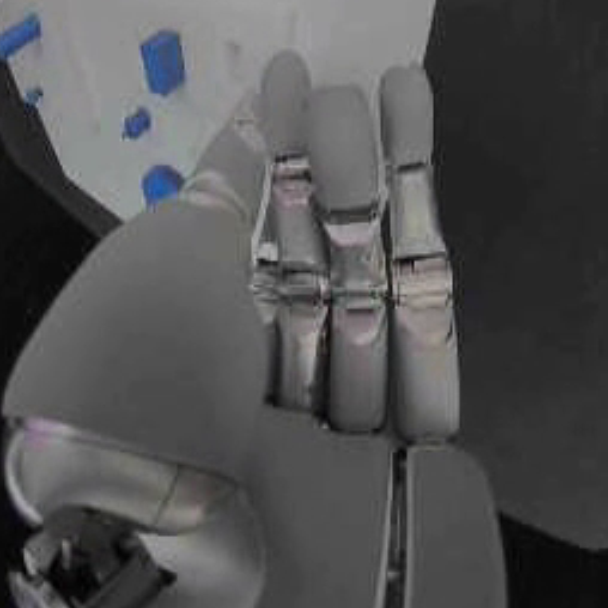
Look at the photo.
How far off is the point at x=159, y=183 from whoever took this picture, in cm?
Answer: about 19.4 cm
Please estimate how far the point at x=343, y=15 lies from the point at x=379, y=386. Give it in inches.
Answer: about 4.0 in
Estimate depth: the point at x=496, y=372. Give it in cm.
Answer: about 20.7 cm
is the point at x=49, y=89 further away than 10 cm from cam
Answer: yes
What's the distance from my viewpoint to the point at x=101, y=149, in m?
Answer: about 0.238 m
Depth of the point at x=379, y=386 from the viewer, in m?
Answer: about 0.092 m
